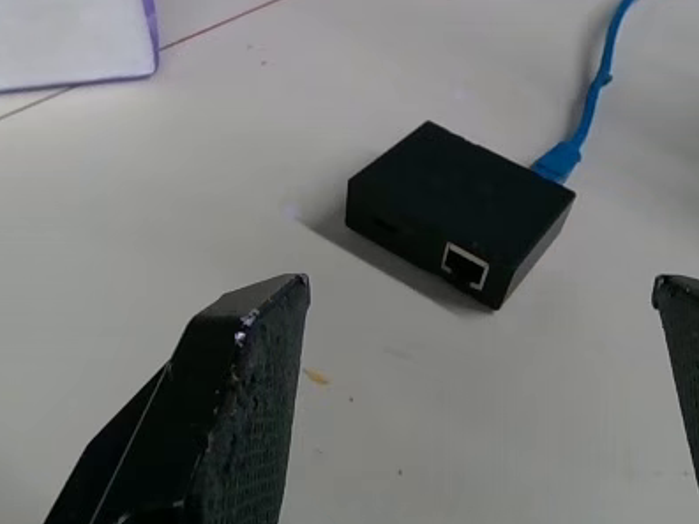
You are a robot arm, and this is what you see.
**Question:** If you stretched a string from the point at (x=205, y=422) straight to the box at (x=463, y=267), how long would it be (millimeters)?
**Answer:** 134 millimeters or so.

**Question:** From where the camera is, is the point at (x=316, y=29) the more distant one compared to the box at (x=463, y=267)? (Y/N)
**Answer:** Y

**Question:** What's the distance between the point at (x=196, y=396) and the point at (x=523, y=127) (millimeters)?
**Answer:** Somewhere around 205 millimeters.

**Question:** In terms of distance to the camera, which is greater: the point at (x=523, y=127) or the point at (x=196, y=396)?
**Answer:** Farther: the point at (x=523, y=127)

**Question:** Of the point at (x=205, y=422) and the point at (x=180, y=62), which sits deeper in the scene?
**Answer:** The point at (x=180, y=62).

